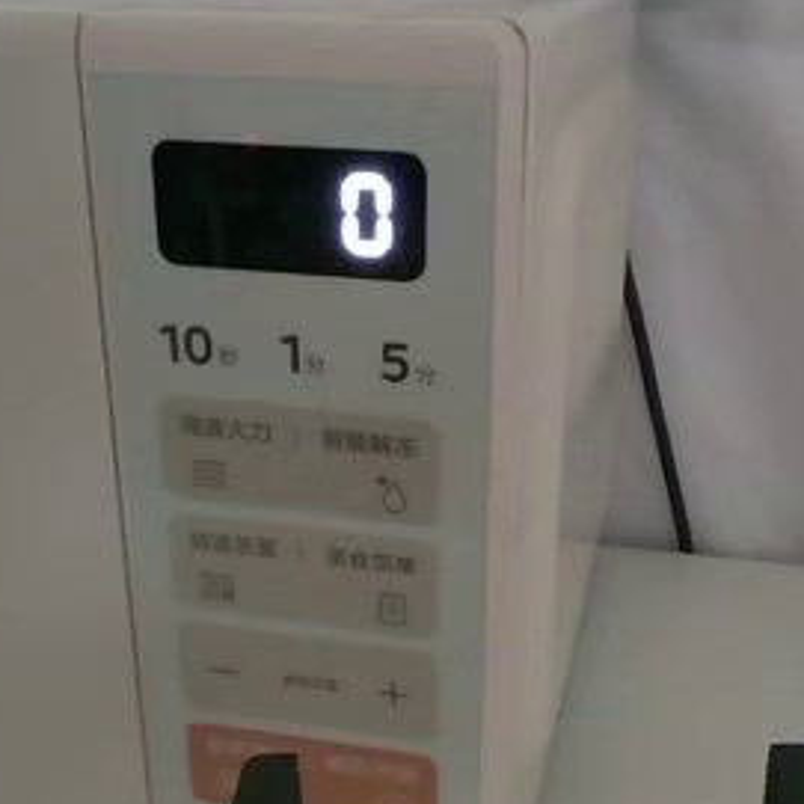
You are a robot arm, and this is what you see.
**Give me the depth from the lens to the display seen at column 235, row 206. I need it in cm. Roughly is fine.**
22 centimetres.

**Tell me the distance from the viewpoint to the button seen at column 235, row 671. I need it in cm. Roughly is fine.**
25 centimetres.

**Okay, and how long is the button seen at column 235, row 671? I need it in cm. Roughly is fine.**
6 centimetres.

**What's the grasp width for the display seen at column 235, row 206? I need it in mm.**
23 millimetres.

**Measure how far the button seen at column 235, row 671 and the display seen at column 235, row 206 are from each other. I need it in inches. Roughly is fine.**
4 inches.

